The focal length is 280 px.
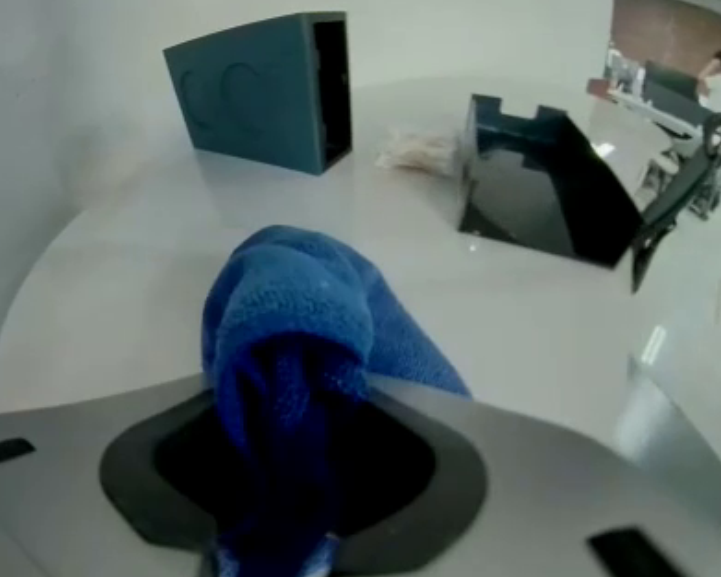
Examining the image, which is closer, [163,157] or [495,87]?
[163,157]

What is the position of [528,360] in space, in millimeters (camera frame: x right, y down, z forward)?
(91, 40, 147)

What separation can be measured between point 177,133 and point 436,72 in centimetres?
64.0

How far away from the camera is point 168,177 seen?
27.4 centimetres

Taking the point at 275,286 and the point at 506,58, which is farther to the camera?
the point at 506,58

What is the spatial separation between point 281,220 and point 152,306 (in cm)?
12.1

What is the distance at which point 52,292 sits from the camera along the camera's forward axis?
0.513 ft

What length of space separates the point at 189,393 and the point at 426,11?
0.797m

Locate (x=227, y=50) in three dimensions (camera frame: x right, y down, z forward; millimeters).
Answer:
(-121, -231, 189)

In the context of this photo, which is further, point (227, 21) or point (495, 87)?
point (495, 87)

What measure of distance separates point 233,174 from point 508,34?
3.127ft

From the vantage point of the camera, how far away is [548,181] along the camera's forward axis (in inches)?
10.23

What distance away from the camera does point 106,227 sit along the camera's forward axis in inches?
8.37

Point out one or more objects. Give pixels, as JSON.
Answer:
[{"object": "blue cloth", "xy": [299, 310]}]

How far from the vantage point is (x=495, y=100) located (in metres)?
0.303

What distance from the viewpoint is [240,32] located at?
0.170 metres

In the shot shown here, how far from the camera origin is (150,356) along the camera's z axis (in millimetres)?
138

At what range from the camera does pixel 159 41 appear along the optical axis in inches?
10.22
